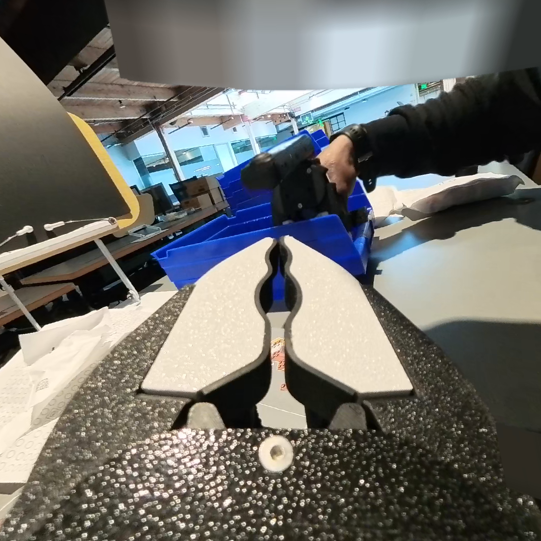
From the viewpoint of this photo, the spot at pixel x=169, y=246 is 0.441 metres away.
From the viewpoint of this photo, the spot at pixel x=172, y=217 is 2.503 metres away.
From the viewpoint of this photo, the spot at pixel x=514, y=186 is 0.450 metres away.
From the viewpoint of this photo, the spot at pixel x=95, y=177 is 0.524 metres away.
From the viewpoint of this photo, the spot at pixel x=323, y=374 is 0.067 metres away.
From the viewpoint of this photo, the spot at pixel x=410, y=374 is 0.066 metres away.
